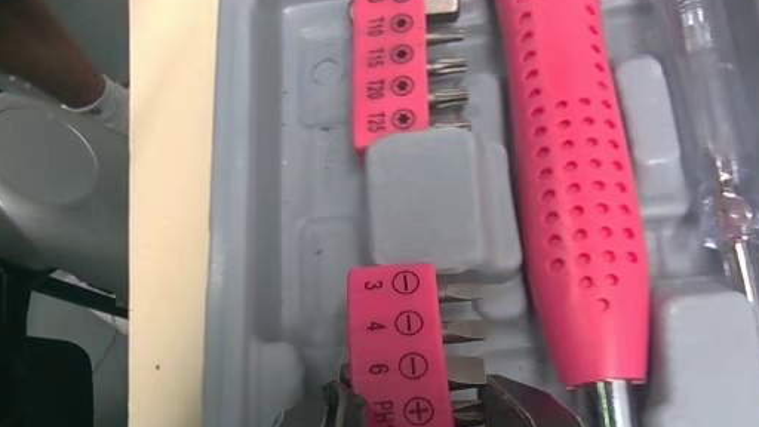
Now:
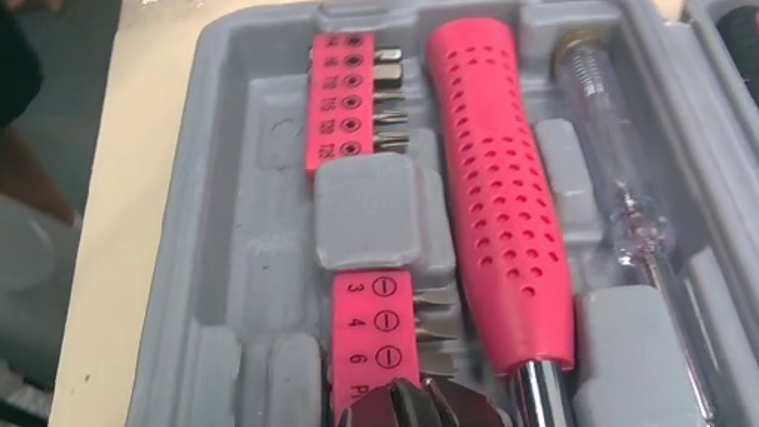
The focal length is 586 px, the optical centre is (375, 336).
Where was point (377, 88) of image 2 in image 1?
[430, 27]
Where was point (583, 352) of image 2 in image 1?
[658, 369]
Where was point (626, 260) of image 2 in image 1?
[713, 243]
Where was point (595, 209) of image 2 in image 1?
[681, 178]
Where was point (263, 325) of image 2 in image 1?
[317, 325]
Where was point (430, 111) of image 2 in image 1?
[492, 43]
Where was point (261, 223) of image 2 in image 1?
[307, 201]
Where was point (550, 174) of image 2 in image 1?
[632, 136]
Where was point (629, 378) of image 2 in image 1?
[705, 403]
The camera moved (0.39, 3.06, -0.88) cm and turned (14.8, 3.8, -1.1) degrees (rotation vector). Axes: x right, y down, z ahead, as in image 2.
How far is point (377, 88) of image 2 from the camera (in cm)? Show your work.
Match in image 1: (430, 27)
Lens distortion: small
Corrected for the turn = (430, 27) rotated by (-14.8, -3.8, 1.1) degrees = (392, 202)
Disparity in y = 202 - 88 = 114 px
Pixels from centre = 202 - 336 = -134 px
Depth = (focal length * move down - pixels from centre * move ahead) / disparity = (586 * 3.06 - (-134) * (-0.88)) / 114 = (1793.16 - 117.92) / 114 = 1675.24 / 114 = 14.7 cm
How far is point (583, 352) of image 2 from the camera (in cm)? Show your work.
Match in image 1: (658, 369)
Lens distortion: small
Corrected for the turn = (658, 369) rotated by (-14.8, -3.8, 1.1) degrees = (622, 529)
Disparity in y = 529 - 352 = 177 px
Pixels from centre = 529 - 336 = 193 px
Depth = (focal length * move down - pixels from centre * move ahead) / disparity = (586 * 3.06 - 193 * (-0.88)) / 177 = (1793.16 - (-169.84)) / 177 = 1963 / 177 = 11.1 cm
